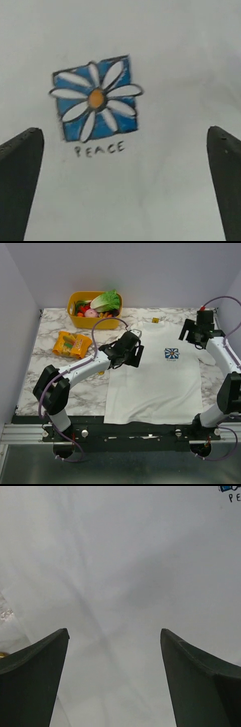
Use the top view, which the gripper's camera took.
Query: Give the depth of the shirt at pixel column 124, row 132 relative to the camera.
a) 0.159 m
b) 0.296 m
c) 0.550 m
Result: b) 0.296 m
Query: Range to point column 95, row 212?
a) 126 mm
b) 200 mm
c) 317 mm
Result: c) 317 mm
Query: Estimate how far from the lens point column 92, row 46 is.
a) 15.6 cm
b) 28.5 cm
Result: b) 28.5 cm
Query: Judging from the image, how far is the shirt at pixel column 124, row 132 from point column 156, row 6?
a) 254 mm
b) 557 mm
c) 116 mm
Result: c) 116 mm
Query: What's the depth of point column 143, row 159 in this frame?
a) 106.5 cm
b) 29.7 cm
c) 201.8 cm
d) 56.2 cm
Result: b) 29.7 cm
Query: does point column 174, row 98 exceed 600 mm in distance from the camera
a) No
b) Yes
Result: a) No
